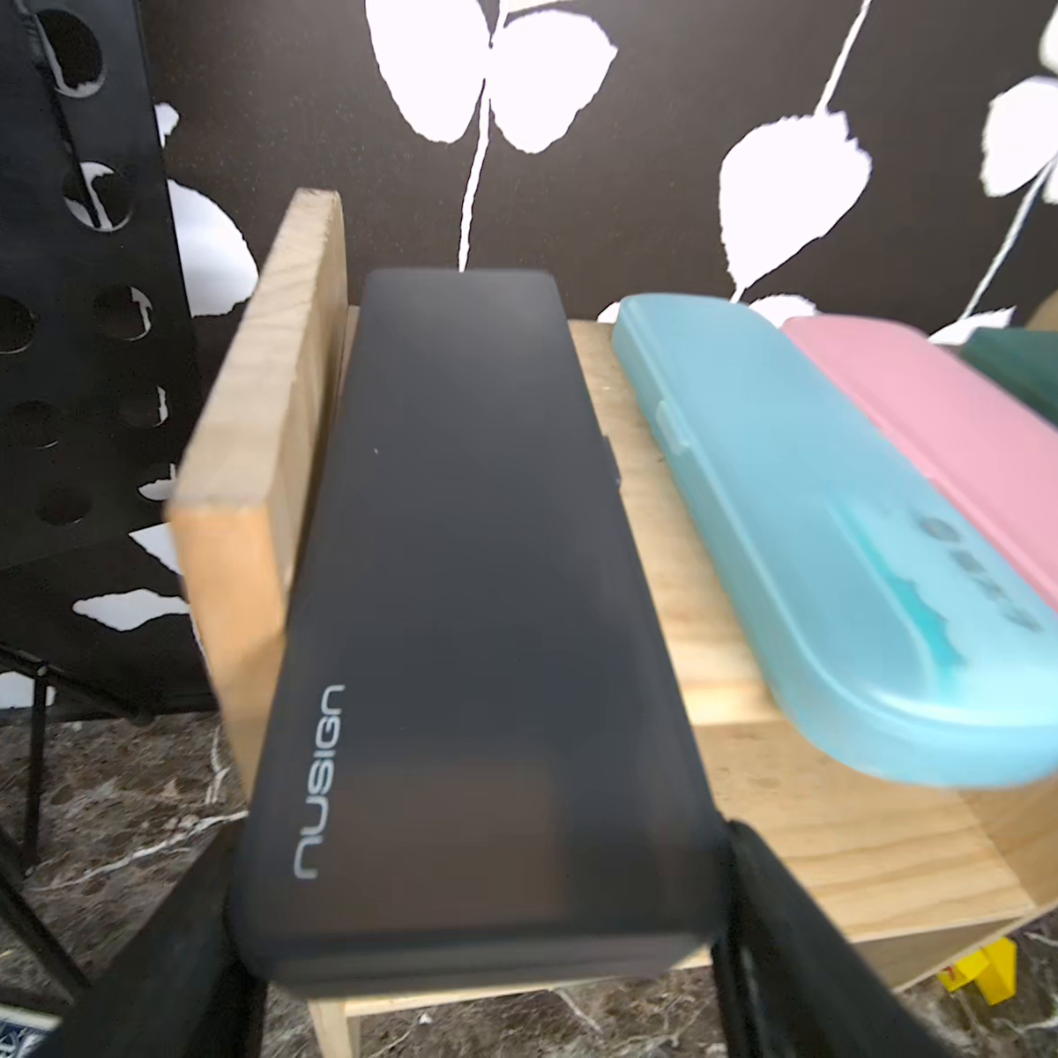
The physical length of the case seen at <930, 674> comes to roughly 19.9 cm.
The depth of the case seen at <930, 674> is 12.4 cm.
